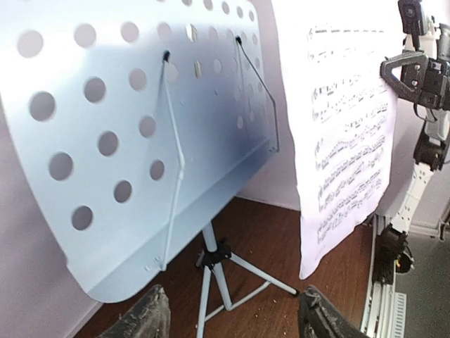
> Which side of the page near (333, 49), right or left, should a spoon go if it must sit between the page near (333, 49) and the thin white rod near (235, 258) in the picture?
left
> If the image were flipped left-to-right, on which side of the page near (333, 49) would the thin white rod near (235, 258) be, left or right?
right
